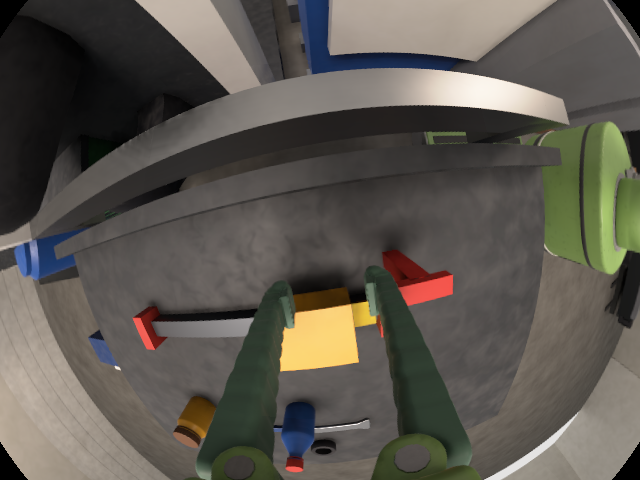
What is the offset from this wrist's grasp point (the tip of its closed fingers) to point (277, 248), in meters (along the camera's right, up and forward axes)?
(-0.067, 0.043, 0.080)

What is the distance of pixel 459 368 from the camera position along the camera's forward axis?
0.35m

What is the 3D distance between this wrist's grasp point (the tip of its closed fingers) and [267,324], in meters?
0.10

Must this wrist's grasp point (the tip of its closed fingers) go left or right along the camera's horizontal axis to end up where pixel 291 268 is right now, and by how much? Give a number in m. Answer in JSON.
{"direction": "left", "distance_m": 0.049}

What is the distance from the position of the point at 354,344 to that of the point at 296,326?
0.07 metres

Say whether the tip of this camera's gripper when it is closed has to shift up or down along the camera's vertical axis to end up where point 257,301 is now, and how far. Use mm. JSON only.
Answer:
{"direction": "down", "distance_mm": 37}

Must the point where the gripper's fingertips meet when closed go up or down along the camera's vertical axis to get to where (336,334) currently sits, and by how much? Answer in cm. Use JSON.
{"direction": "down", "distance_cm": 5.2}

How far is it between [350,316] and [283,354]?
95 millimetres

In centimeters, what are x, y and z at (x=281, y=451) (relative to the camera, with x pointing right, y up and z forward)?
(-10.1, -55.4, 40.9)

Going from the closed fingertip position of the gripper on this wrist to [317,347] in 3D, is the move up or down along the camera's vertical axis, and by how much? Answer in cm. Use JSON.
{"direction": "down", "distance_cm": 7.1}

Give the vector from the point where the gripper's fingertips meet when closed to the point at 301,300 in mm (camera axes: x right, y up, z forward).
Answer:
(-32, -18, 40)

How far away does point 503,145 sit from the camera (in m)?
0.22

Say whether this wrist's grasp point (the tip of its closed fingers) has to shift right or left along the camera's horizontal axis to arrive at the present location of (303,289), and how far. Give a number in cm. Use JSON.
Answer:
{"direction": "left", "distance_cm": 3.3}

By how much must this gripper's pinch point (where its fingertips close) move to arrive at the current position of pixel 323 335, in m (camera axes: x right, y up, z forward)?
(-0.005, -0.053, 0.016)

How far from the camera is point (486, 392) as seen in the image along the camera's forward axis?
369 millimetres

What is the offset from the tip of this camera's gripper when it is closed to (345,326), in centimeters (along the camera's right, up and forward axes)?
(1.9, -4.2, 1.3)

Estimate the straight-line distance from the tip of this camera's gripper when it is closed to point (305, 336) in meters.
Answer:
0.06

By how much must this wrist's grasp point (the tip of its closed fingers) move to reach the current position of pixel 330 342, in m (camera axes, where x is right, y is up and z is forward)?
(0.003, -0.063, 0.018)

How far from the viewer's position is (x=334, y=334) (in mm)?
243

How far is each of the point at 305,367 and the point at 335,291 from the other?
0.343 ft
